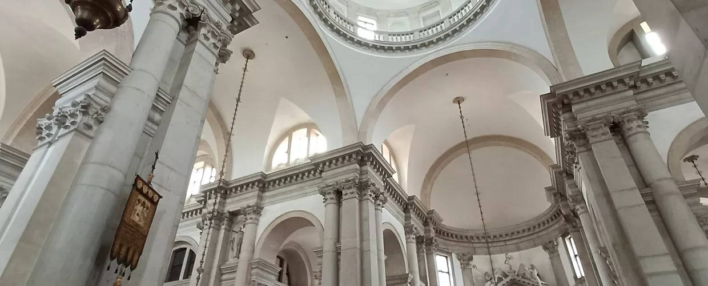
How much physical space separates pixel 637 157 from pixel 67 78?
10933 mm

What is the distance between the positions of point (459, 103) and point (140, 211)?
13.6m

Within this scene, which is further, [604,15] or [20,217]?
[604,15]

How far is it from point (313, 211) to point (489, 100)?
8.40 meters

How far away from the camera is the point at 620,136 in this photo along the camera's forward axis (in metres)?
9.12

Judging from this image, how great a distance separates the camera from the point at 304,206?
12906 mm

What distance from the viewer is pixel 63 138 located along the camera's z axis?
506 cm

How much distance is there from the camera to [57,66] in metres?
9.23

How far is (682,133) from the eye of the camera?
9.14 m

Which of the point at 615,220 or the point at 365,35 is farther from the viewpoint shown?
the point at 365,35

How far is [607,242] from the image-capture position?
8.93 metres

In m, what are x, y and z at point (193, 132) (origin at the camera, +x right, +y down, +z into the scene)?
(-2.24, -0.14, 5.46)

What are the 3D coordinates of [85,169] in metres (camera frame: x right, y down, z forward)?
(-2.74, 0.27, 3.99)

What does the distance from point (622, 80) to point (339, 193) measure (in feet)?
26.2

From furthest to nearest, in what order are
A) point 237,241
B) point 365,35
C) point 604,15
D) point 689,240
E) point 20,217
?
point 365,35 > point 237,241 > point 604,15 > point 689,240 > point 20,217

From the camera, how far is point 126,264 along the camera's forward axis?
3945 millimetres

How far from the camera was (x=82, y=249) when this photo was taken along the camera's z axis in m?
3.63

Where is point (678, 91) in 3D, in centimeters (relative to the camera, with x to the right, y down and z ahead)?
(753, -120, 907)

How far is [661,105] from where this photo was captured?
916cm

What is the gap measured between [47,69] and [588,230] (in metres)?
14.9

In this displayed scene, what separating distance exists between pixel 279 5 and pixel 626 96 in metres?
9.47

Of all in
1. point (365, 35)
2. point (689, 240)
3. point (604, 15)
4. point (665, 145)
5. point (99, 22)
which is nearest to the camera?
point (99, 22)
